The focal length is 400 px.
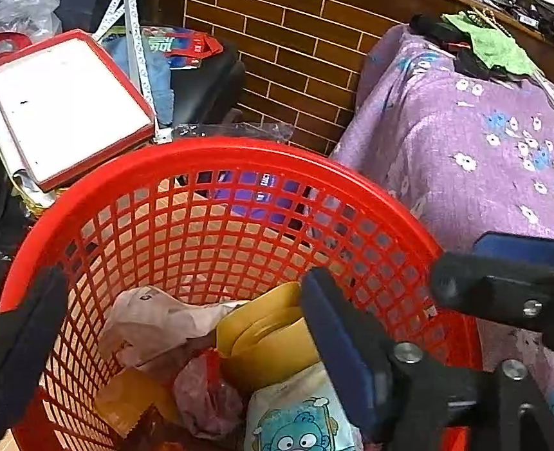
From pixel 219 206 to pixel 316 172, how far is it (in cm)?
6.0

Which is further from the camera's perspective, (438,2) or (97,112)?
(438,2)

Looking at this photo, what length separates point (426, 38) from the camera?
23.67 inches

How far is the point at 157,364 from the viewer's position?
218 mm

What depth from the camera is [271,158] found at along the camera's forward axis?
213 mm

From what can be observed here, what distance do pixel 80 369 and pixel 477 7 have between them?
37.84 inches

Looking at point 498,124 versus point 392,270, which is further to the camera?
point 498,124

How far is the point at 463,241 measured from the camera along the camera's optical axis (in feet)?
0.860

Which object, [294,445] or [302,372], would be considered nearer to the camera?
[294,445]

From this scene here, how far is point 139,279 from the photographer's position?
0.224 metres

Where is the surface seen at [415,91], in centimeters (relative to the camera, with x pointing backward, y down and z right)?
(-43.6, -15.0, 17.3)

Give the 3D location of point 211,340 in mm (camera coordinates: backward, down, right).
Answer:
(-241, 73, -39)

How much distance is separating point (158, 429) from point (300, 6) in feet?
3.042

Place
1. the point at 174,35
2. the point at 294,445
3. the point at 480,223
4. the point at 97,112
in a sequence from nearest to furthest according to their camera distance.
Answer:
1. the point at 294,445
2. the point at 480,223
3. the point at 97,112
4. the point at 174,35

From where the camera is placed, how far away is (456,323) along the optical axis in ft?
0.589

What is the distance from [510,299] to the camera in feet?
0.339

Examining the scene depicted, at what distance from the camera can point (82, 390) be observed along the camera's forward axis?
0.613 ft

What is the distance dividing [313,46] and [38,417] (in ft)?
3.152

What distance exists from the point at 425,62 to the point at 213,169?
1.440ft

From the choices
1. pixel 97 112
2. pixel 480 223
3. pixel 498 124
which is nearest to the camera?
pixel 480 223

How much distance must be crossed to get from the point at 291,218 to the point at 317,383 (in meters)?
0.098

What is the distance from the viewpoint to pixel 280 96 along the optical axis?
40.58 inches

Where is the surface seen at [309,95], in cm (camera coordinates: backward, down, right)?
(-99.4, -33.3, 9.2)
